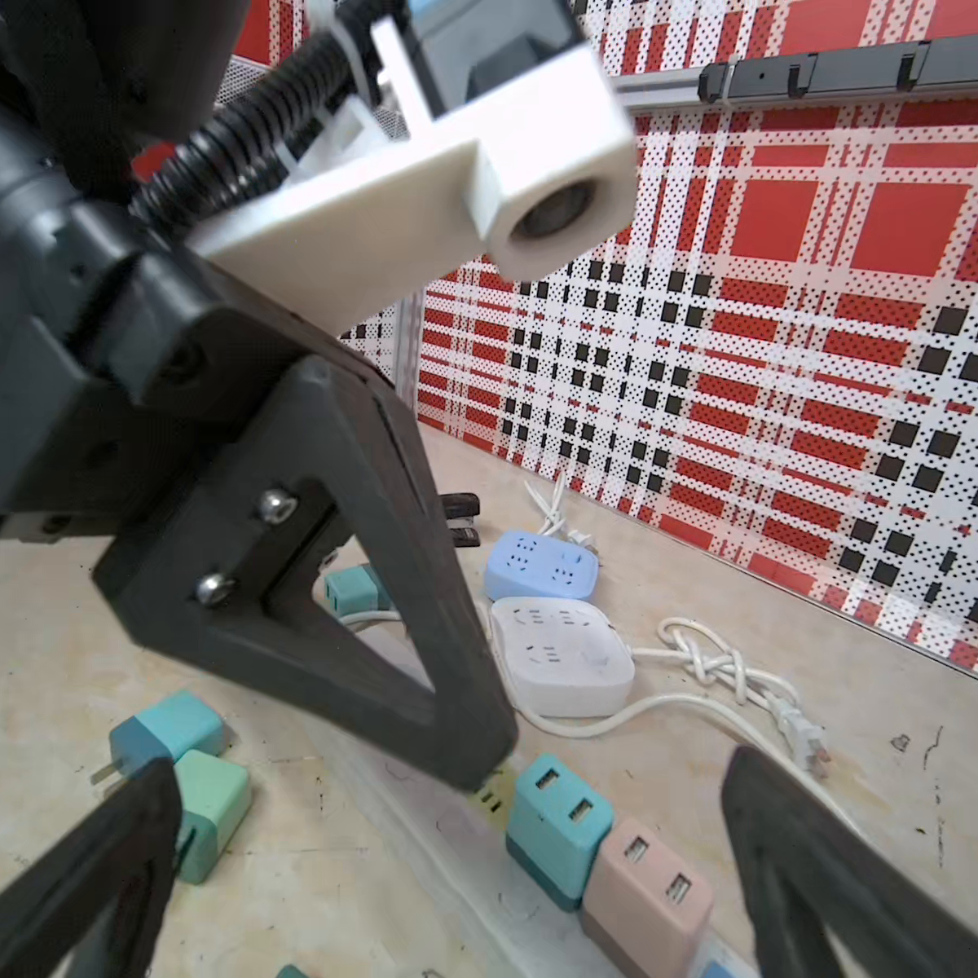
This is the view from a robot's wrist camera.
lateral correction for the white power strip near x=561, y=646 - Right.
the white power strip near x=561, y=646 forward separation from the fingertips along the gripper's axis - 24.4 centimetres.
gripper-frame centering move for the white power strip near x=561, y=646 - 9.0 centimetres right, then 19.8 centimetres down.
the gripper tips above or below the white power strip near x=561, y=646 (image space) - Below.
